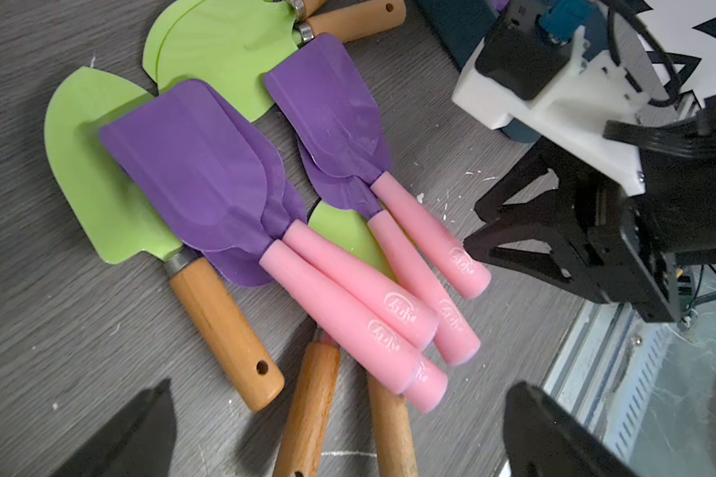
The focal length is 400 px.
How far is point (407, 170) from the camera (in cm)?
32.2
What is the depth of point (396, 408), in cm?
24.4
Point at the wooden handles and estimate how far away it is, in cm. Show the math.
Location: (225, 336)
Opposite edges: (184, 265), (271, 401)
Apparent size = √((271 − 184)² + (401 − 265)²) = 161 px
Real size ≈ 7.9 cm
Distance = focal length × real size ÷ apparent size = 400 × 7.9 ÷ 161 = 19.6 cm
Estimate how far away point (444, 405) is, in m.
0.29
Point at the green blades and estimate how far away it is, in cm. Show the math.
Location: (94, 162)
Opposite edges: (88, 68), (126, 259)
Apparent size = √((126 − 88)² + (259 − 68)²) = 195 px
Real size ≈ 9.8 cm
Distance = focal length × real size ÷ apparent size = 400 × 9.8 ÷ 195 = 20.1 cm
